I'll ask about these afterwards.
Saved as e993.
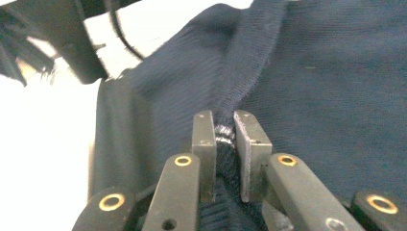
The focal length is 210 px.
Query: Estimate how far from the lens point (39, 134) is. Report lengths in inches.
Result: approx. 9.7 in
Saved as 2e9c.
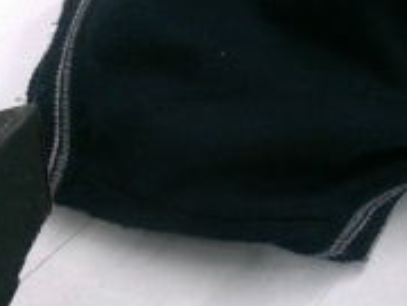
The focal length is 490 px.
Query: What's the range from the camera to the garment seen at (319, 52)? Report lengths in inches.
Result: approx. 7.6 in
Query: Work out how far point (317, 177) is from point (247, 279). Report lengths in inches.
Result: approx. 2.0 in
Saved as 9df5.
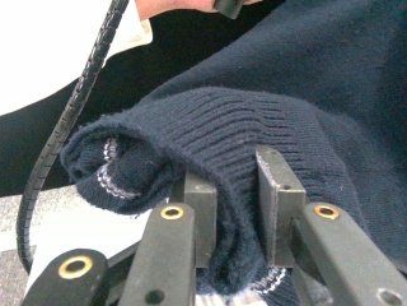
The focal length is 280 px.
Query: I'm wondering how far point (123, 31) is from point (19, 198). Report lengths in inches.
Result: approx. 51.3 in
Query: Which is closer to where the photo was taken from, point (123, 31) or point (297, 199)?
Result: point (297, 199)
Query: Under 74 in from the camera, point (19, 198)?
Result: yes
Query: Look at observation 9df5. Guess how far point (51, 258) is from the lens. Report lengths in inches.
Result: approx. 11.3 in
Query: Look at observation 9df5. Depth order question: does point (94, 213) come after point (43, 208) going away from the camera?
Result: no
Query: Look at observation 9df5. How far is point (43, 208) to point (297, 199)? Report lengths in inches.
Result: approx. 53.1 in
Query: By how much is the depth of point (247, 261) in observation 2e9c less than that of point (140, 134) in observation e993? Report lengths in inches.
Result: 1.5 in
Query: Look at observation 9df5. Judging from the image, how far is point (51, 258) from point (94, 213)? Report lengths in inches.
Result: approx. 2.6 in
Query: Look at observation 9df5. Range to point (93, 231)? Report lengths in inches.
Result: approx. 12.4 in
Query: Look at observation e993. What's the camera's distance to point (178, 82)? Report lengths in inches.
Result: approx. 6.2 in
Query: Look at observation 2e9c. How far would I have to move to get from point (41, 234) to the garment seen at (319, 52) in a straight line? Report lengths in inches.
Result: approx. 5.3 in
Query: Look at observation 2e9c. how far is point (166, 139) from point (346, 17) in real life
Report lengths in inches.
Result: approx. 3.2 in
